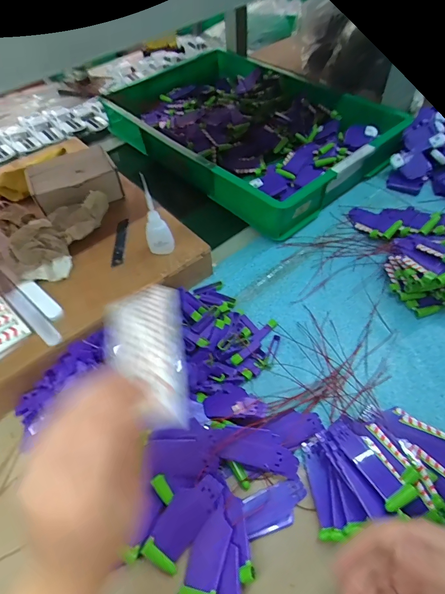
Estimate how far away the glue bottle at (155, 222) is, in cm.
45.5
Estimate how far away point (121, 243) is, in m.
0.51
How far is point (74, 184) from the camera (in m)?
0.54
